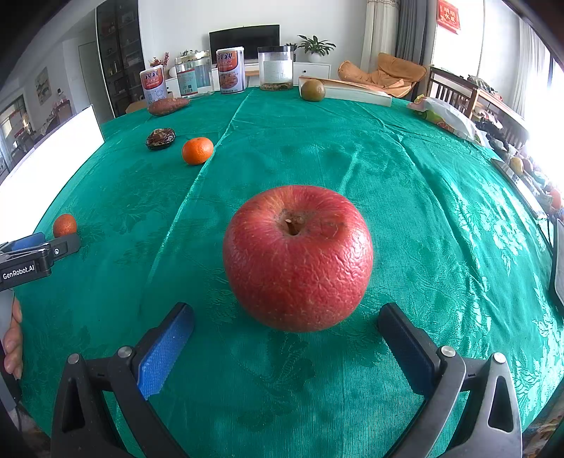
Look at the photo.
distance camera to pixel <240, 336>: 10.5 cm
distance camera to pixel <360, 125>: 27.7 cm
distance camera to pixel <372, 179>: 18.9 cm
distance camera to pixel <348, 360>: 9.6 cm
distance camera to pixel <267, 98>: 37.0 cm
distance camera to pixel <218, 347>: 10.0 cm
